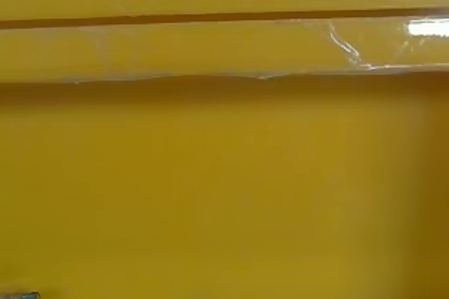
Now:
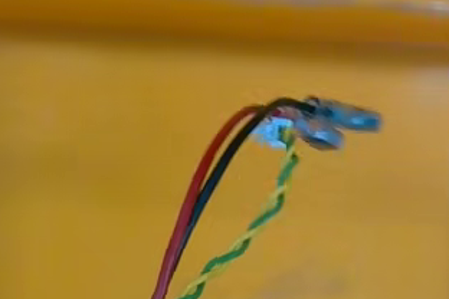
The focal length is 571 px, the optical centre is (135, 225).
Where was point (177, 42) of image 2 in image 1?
[44, 98]
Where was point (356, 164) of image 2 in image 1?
[240, 199]
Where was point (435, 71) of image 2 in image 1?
[307, 101]
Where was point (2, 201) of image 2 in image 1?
out of view
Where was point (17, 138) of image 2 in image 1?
out of view
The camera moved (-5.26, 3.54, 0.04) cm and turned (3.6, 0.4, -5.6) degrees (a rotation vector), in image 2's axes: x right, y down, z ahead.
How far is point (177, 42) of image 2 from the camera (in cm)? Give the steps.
Match in image 1: (44, 98)
Lens distortion: small
With the camera's turn undone = (44, 98) rotated by (-3.6, -0.4, 5.6) degrees = (52, 127)
Shift in x = 52 - 177 = -125 px
Pixels from centre = 52 - 135 = -83 px
Depth = (focal length * move right - pixels from centre * move ahead) / shift = (571 * (-5.26) - (-83) * 0.04) / (-125) = (-3003.46 - (-3.32)) / (-125) = -3000.14 / (-125) = 24.0 cm
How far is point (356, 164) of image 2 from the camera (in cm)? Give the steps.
Match in image 1: (240, 199)
Lens distortion: small
With the camera's turn undone = (240, 199) rotated by (-3.6, -0.4, 5.6) degrees = (236, 245)
Shift in x = 236 - 356 = -120 px
Pixels from centre = 236 - 135 = 101 px
Depth = (focal length * move right - pixels from centre * move ahead) / shift = (571 * (-5.26) - 101 * 0.04) / (-120) = (-3003.46 - 4.04) / (-120) = -3007.5 / (-120) = 25.1 cm
